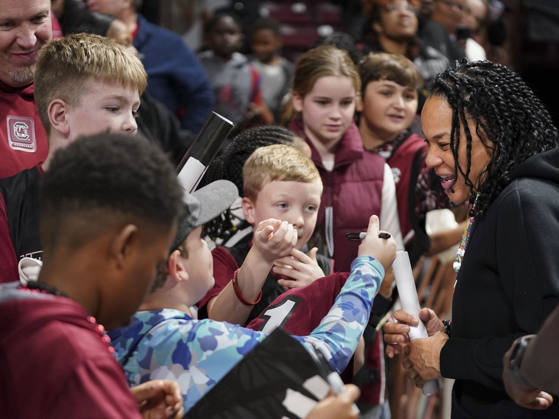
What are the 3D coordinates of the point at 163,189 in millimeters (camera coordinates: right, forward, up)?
(-232, 1405, 40)

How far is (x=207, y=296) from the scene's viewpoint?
7.66ft

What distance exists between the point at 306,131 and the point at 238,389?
206 cm

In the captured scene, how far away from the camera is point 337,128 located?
131 inches

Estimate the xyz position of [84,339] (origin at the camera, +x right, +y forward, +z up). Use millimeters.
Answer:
(-354, 1279, -237)

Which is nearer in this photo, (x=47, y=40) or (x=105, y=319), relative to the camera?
(x=105, y=319)

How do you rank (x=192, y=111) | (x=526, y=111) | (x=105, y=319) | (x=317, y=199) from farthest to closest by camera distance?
(x=192, y=111), (x=317, y=199), (x=526, y=111), (x=105, y=319)

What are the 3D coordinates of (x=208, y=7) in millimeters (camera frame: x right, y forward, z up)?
(-794, 7871, 2264)

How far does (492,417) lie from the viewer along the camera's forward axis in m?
1.99

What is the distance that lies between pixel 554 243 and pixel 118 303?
1.12m

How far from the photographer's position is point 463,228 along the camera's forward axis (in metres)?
3.91

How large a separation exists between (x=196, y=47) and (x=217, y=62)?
66.4 inches

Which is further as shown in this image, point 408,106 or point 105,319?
point 408,106

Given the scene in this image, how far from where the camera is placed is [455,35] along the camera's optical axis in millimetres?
5821

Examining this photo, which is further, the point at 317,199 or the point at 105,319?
the point at 317,199

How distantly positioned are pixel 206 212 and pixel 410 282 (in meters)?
0.74

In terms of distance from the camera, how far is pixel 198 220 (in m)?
1.74

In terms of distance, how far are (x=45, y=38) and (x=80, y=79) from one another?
55 centimetres

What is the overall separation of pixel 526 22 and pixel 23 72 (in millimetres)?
6359

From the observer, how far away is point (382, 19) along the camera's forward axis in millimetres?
4520

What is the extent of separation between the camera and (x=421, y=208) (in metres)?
3.37

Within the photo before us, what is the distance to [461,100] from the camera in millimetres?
2071

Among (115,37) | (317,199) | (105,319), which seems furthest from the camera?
(115,37)
